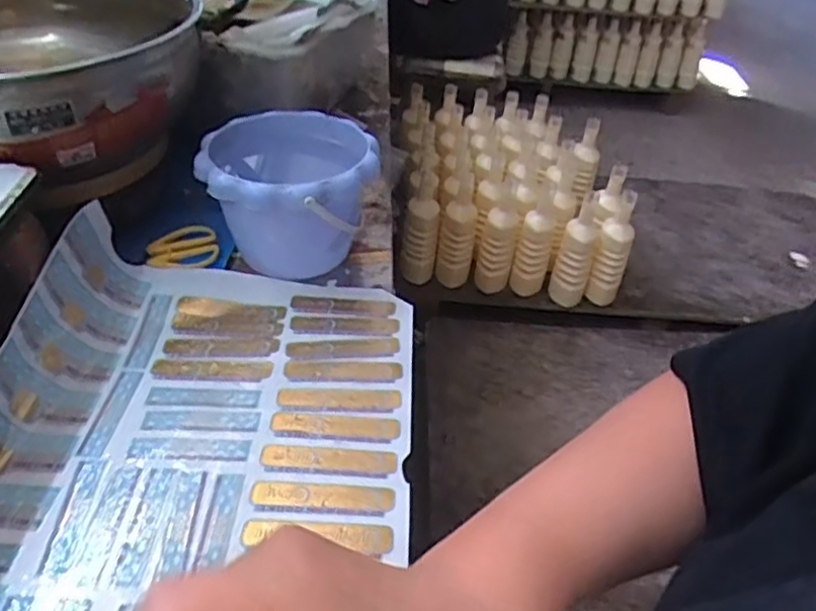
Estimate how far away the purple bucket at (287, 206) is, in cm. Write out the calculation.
Opposite edges: (193, 174), (379, 174)
Actual size ≈ 17.6 cm
Apparent size = 379 - 193 = 186 px
Focal length ≈ 670 px
Distance = focal length * actual size / apparent size = 670 * 17.6 / 186 = 63.4 cm
